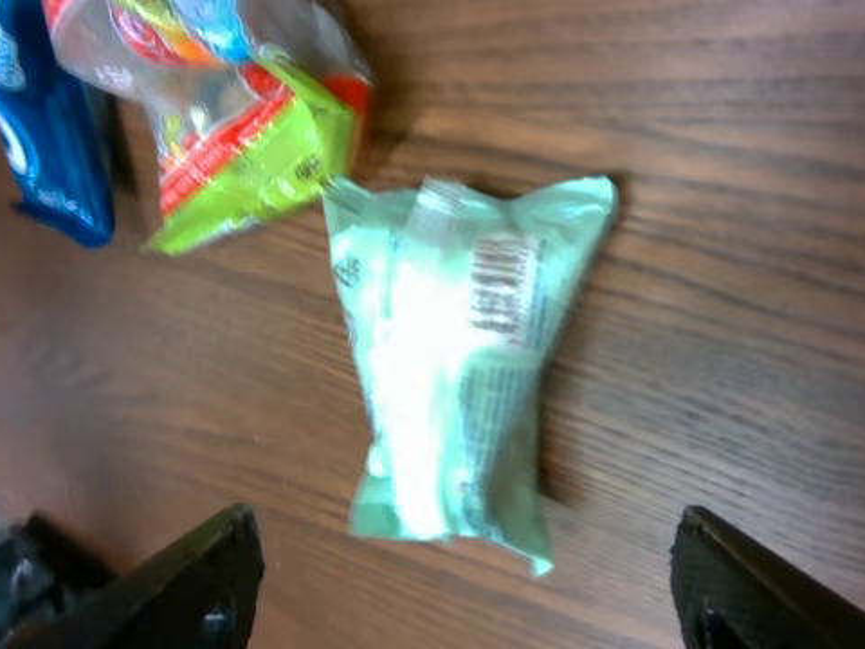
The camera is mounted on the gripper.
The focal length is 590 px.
1. Left or right: which way must the jaws travel to line up with the blue Oreo pack? Answer in a sentence.
Measured against the claw, the blue Oreo pack lies left.
2. Is the mint-green packet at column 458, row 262 less than 0.04 metres from the gripper's fingertips?
no
3. Using the camera on my hand, how far up or down is the blue Oreo pack from where I point? Answer in a sentence.
The up/down move of the end effector in its own frame that lines it up with the blue Oreo pack is 0.05 metres up.
